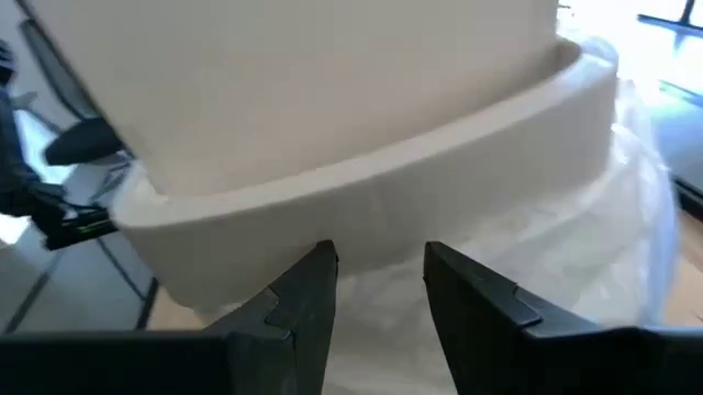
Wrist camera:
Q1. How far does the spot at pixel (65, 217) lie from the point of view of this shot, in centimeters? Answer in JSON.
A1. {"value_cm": 70.3}

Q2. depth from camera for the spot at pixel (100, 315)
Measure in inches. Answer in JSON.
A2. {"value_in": 58.5}

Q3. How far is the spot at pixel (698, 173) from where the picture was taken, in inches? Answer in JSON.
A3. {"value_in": 60.5}

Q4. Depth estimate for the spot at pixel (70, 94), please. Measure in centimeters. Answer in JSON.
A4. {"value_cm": 213.9}

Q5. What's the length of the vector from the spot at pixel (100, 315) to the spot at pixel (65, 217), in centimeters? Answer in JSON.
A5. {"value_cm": 103.0}

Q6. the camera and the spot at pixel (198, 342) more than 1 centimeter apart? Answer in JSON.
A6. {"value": true}

